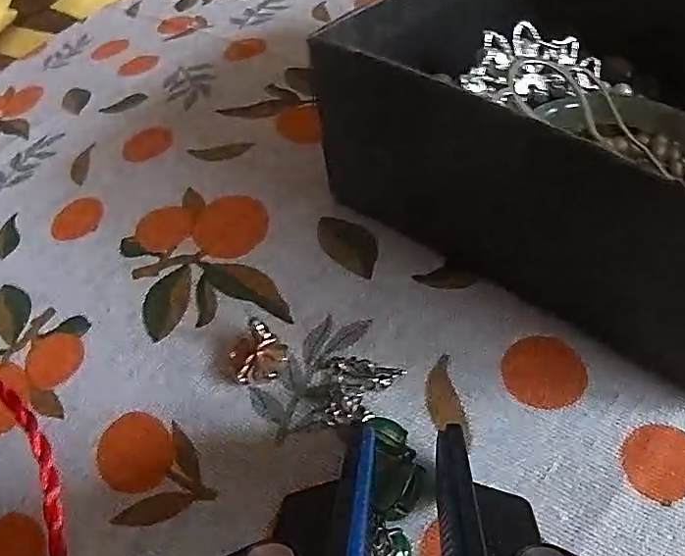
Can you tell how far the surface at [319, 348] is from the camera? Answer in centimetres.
about 15.1 cm

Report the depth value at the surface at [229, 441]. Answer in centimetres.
about 13.7 cm

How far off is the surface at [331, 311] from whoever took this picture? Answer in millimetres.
about 159 mm

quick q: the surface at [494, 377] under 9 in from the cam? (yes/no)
yes

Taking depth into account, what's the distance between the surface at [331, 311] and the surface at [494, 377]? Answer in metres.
about 0.046 m

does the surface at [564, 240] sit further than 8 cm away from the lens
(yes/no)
yes

